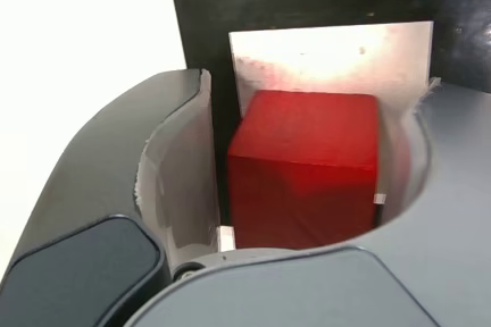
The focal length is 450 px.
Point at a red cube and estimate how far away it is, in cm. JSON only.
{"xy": [307, 168], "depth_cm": 11.8}
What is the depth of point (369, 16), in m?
0.132
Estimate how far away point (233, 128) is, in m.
0.167
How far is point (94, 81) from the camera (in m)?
0.175
